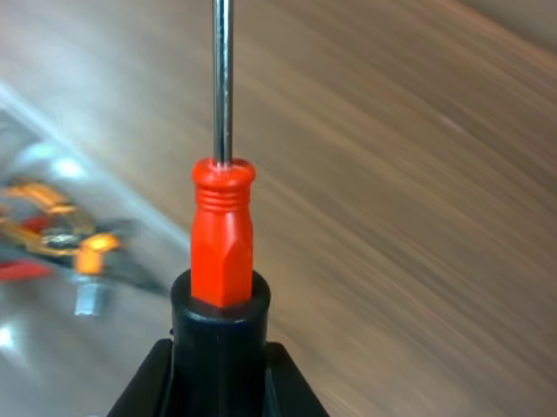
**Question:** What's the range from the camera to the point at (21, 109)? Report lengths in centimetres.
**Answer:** approx. 36.5 cm

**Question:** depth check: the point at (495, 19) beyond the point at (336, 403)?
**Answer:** yes

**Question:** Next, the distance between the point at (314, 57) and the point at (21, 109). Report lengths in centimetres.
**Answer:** approx. 27.3 cm

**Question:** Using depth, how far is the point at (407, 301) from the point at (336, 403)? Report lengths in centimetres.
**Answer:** approx. 9.8 cm

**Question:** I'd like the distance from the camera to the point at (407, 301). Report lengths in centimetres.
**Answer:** approx. 36.1 cm

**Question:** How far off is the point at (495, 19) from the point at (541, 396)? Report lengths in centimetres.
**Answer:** approx. 31.9 cm

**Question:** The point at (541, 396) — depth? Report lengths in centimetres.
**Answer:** approx. 35.7 cm

